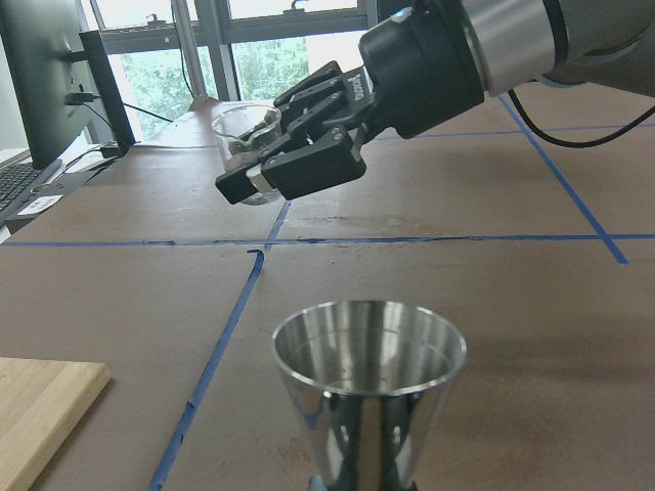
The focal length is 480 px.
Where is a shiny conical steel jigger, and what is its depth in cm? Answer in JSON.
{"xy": [392, 343], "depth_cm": 22.2}
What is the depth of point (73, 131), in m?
0.996
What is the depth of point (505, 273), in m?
0.506
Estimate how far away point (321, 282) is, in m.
0.523
